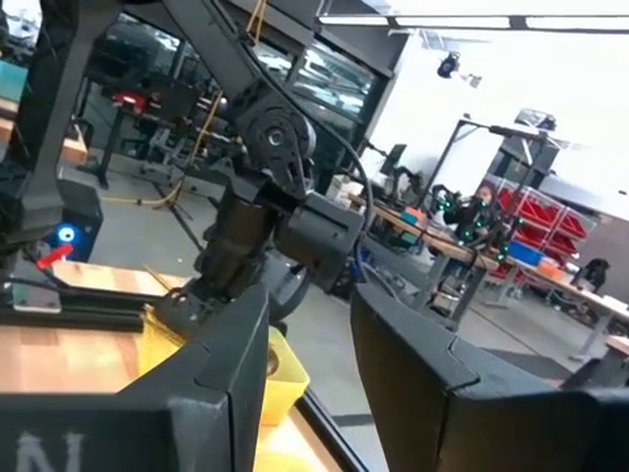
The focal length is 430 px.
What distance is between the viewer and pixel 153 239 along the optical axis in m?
3.24

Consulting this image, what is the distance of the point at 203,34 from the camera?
370mm

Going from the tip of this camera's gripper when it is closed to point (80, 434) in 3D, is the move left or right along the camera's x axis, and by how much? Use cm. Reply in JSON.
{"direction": "left", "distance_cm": 2.1}

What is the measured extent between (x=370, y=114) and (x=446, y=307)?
2.85 metres

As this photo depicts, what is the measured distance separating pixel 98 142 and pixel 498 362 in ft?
15.56

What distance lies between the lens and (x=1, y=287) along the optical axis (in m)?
0.45

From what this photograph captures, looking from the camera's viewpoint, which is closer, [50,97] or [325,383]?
[50,97]

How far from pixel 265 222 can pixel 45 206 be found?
0.25 meters

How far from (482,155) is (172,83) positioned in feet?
10.03

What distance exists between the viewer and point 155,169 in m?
4.61

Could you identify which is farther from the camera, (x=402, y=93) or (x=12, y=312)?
(x=402, y=93)

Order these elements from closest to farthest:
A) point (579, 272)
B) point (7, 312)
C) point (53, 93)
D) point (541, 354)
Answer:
1. point (53, 93)
2. point (7, 312)
3. point (541, 354)
4. point (579, 272)

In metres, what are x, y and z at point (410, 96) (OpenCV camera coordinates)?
(1.171, -1.718, 5.337)

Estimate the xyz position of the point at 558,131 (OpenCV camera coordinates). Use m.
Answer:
(2.804, -1.202, 5.118)

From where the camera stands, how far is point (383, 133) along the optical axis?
5458mm

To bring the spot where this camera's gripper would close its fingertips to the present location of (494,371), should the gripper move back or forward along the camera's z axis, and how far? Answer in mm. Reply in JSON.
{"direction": "back", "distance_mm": 45}

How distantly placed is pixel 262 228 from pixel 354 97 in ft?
17.68

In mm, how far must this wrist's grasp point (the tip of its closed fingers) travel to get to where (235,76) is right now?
317

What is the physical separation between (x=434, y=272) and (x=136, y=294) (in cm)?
299.3

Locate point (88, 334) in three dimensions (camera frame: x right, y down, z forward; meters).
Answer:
(-0.284, 0.124, 0.512)

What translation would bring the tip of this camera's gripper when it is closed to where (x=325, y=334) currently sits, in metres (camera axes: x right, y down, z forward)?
(0.067, 0.660, 2.838)

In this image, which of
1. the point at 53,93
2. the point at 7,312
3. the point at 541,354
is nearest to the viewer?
the point at 53,93

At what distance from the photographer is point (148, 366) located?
1.534ft

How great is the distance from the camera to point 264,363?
0.293 feet

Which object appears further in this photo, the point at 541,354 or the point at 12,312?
the point at 541,354

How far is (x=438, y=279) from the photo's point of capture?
337.2 centimetres

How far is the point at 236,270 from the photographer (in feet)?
1.38
